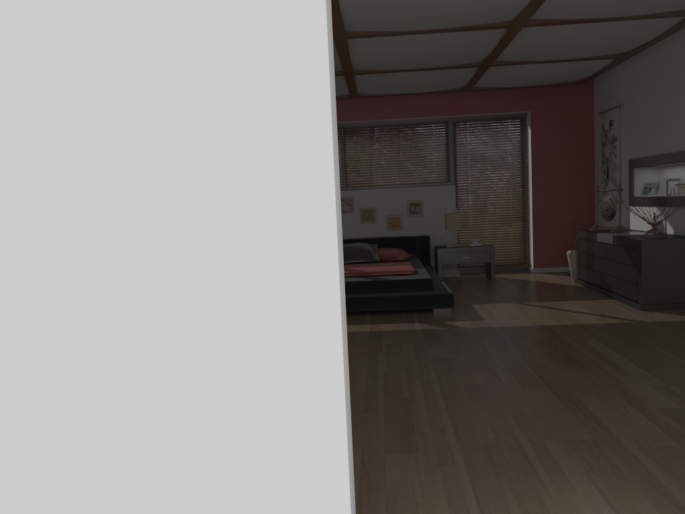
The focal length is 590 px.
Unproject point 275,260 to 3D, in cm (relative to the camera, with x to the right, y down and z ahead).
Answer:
(-18, 1, 155)

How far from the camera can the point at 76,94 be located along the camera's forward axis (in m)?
1.54

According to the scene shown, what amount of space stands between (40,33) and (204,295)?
2.60 ft

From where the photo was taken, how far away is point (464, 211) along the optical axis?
800 centimetres

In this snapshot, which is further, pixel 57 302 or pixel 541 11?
pixel 541 11

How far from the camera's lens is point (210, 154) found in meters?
1.53

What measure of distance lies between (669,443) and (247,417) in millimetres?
1866

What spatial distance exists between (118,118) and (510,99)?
6896 mm

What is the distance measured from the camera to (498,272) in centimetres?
808

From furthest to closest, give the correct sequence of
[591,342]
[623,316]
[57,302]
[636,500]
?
[623,316], [591,342], [636,500], [57,302]

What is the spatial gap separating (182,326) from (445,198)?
21.2 ft

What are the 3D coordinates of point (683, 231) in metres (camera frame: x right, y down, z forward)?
(3.15, -0.23, 5.48)

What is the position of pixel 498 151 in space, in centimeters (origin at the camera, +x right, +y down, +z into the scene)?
(207, -140, 790)

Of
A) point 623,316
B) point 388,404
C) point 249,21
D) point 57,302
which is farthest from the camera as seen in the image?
point 623,316

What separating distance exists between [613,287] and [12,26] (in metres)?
5.55

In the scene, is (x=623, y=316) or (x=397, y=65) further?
(x=397, y=65)

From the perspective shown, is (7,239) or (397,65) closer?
(7,239)

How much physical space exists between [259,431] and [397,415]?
4.80ft

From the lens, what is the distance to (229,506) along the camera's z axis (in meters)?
1.62

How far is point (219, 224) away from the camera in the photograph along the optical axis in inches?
60.9

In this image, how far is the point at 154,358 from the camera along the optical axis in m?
1.59

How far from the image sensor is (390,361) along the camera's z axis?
3.90 metres

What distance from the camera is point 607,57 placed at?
5.93m
